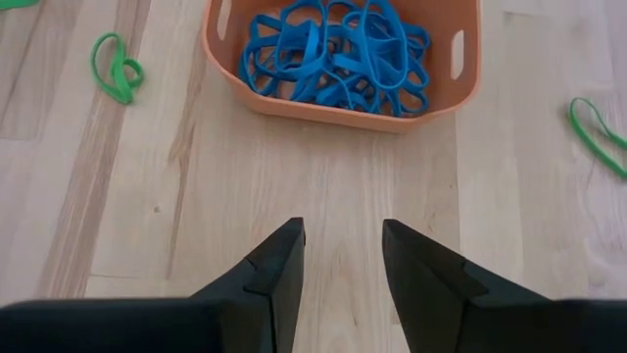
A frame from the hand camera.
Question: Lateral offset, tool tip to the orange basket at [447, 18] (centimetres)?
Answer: right: 7.9 centimetres

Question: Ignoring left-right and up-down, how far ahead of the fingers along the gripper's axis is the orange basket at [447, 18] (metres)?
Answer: ~0.143 metres

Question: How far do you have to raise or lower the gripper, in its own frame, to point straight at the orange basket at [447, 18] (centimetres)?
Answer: up: 8.2 centimetres

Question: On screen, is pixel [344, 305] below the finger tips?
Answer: yes

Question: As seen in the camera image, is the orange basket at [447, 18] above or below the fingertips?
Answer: above

